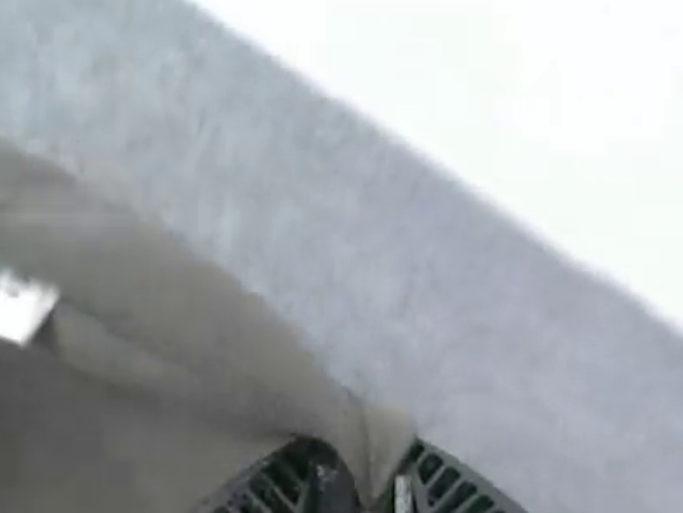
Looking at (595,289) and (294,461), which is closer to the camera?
(294,461)

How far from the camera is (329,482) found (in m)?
0.118

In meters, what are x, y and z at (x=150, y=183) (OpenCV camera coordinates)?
(-0.114, -0.043, 0.487)

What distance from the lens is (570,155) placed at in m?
0.482

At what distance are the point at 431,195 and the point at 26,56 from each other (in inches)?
10.61

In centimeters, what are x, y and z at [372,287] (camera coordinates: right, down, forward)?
(1.9, 1.9, 48.8)

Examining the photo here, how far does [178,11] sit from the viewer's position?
22.59 inches

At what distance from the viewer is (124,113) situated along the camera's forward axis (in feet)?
1.683

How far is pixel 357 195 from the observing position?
1.728 ft

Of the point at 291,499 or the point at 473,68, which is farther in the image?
the point at 473,68

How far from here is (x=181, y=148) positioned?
0.509 meters

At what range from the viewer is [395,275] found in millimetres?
498

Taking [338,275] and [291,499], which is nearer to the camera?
[291,499]

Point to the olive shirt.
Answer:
(63, 423)

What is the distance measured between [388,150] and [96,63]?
0.639 feet

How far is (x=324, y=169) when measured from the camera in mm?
533

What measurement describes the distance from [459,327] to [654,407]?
14.0cm

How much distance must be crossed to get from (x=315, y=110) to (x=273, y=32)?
0.057 metres
